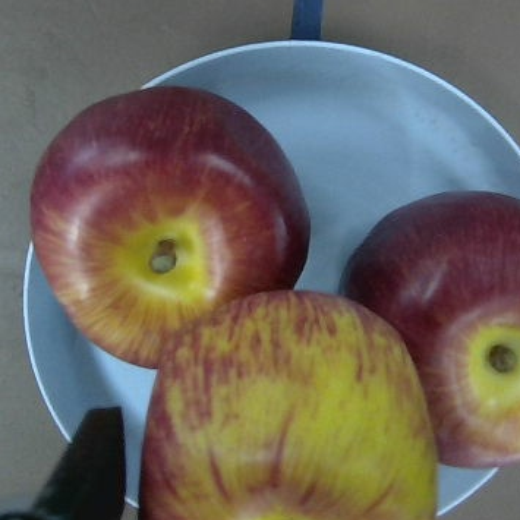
Query: How far from the camera would you say the apple seen at [170, 213] is?
Result: About 169 millimeters
Query: How big is the sideways gap from the hand to the apple seen at [170, 213], and which way?
Result: Left 37 millimeters
